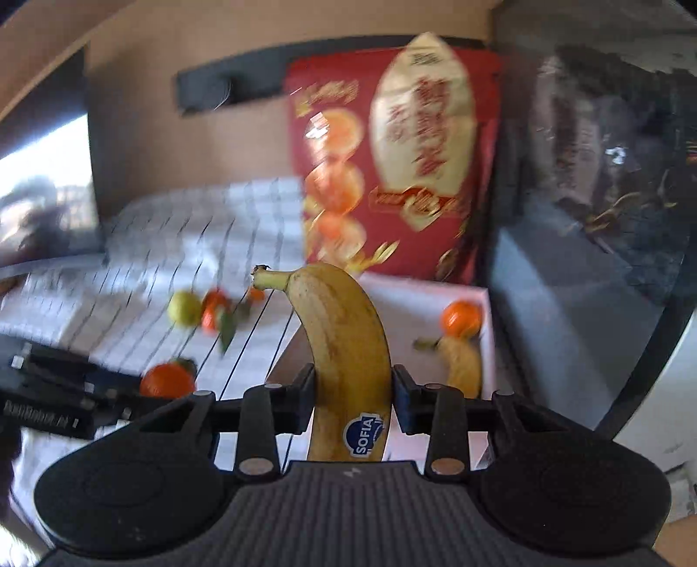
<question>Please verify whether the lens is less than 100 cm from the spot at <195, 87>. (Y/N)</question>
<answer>Y</answer>
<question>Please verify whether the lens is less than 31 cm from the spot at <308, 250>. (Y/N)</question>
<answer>N</answer>
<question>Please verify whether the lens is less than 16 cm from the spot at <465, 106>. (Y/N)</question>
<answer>N</answer>
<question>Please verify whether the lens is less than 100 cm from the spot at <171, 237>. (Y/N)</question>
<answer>Y</answer>
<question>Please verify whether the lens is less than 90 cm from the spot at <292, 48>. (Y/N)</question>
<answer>Y</answer>
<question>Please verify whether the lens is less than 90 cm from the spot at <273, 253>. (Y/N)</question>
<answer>Y</answer>
